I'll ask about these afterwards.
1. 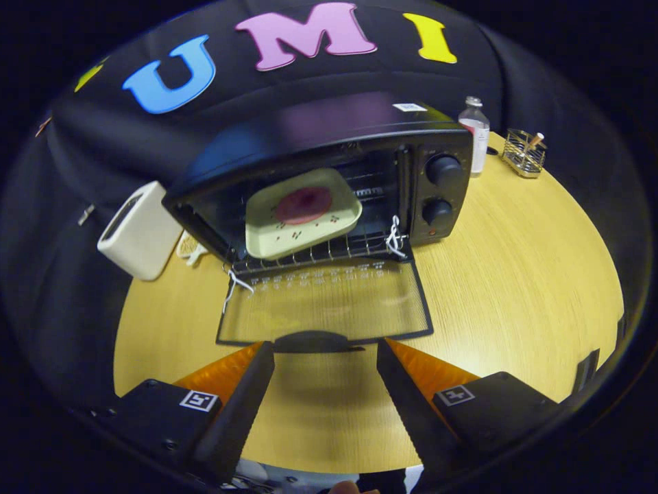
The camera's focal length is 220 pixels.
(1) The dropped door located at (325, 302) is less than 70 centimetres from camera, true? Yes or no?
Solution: Yes
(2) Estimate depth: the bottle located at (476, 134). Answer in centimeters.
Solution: Roughly 29 centimetres
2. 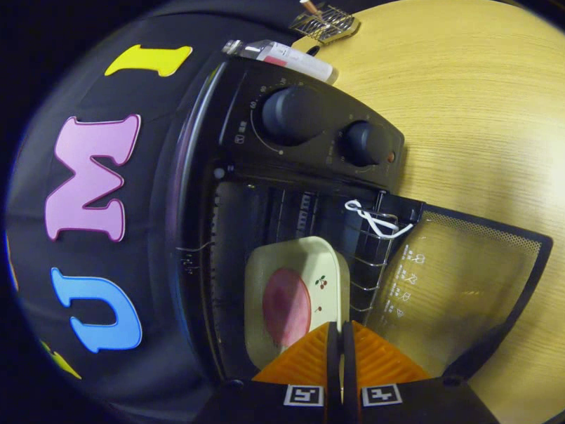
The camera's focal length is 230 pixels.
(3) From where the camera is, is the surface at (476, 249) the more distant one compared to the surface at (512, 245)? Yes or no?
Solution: Yes
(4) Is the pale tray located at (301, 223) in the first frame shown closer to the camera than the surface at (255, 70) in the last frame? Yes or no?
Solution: No
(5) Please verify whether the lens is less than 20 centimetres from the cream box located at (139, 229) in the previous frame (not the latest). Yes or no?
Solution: No
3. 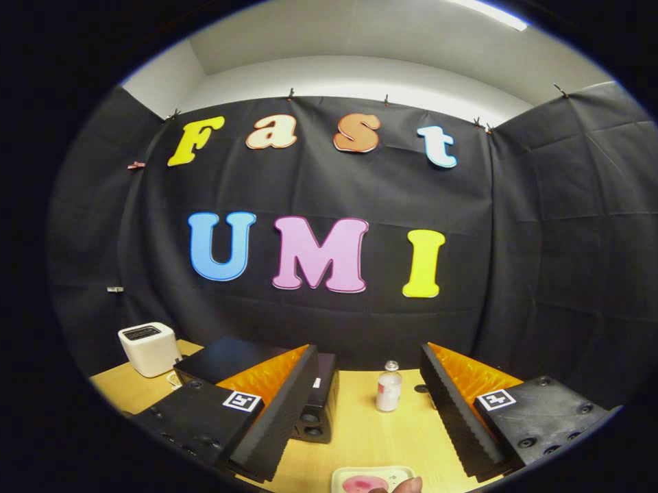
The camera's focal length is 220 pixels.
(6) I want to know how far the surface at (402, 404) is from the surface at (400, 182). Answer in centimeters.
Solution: Roughly 90 centimetres
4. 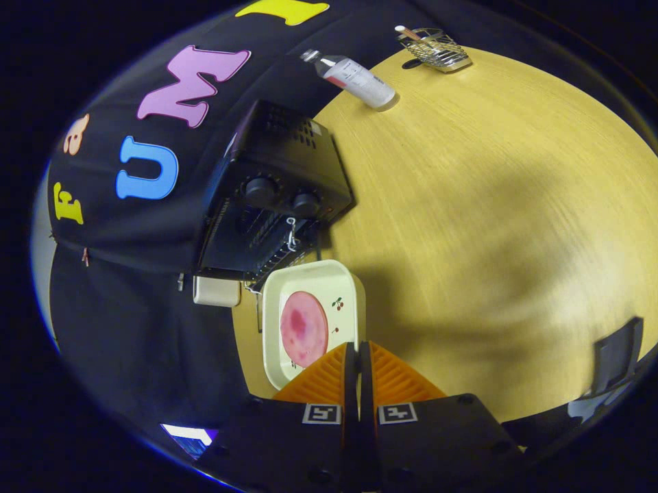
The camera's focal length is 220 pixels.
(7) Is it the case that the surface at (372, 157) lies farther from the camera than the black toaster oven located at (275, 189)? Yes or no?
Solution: Yes
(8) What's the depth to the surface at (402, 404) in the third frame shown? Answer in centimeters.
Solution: Roughly 45 centimetres
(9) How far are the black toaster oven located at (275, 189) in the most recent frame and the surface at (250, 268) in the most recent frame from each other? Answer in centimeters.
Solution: Roughly 31 centimetres
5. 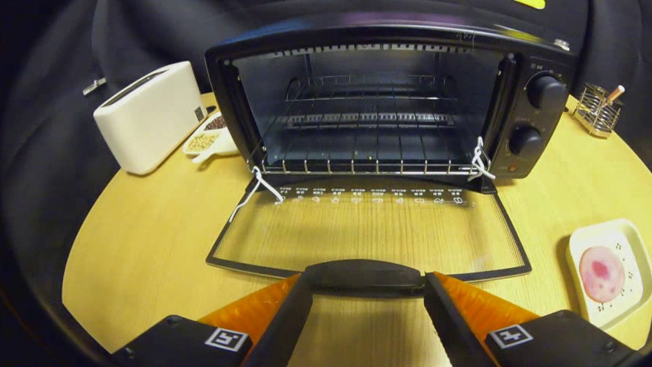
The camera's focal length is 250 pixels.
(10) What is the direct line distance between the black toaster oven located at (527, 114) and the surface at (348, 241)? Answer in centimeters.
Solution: Roughly 23 centimetres
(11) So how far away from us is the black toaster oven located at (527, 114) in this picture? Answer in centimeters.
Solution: Roughly 17 centimetres
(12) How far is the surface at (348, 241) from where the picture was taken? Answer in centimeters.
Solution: Roughly 25 centimetres
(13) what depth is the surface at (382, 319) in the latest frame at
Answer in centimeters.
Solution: Roughly 18 centimetres
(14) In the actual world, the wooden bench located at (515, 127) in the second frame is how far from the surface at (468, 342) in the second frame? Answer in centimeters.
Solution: Roughly 24 centimetres
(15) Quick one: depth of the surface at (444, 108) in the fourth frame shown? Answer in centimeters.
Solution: Roughly 23 centimetres
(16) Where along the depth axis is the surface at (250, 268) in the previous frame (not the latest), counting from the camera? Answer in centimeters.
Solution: Roughly 50 centimetres
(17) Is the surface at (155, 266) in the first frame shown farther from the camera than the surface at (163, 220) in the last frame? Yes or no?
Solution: Yes
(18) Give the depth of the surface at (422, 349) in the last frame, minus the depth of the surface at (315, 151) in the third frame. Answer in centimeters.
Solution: -71 centimetres
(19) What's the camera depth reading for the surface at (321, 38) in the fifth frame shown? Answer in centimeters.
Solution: Roughly 16 centimetres
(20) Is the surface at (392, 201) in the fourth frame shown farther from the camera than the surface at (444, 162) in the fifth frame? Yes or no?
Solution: Yes
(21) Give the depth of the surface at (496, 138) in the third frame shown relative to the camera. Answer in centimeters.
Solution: Roughly 79 centimetres
